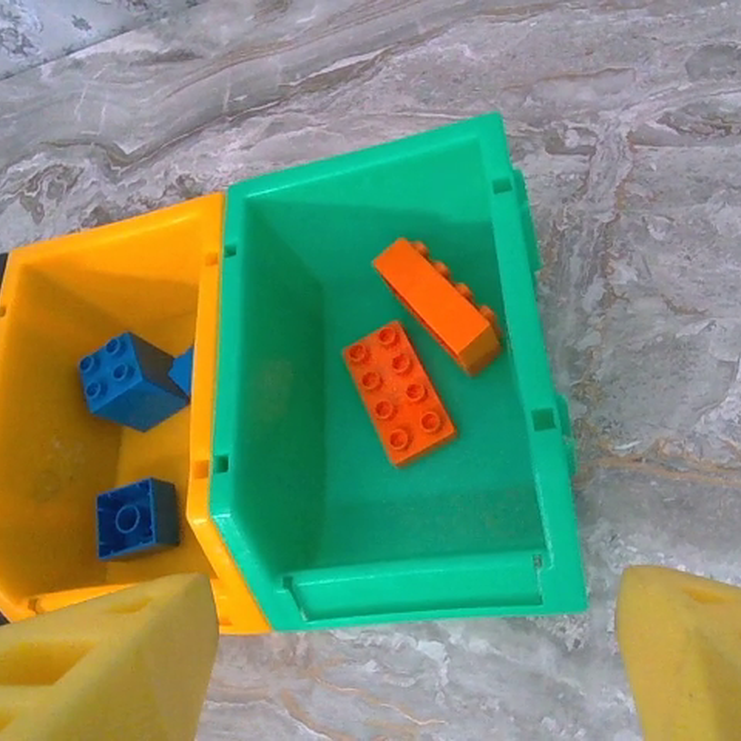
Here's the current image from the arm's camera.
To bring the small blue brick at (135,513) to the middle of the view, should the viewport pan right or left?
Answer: left
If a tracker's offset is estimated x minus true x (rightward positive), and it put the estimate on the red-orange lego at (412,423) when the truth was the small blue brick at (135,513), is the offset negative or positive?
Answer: positive
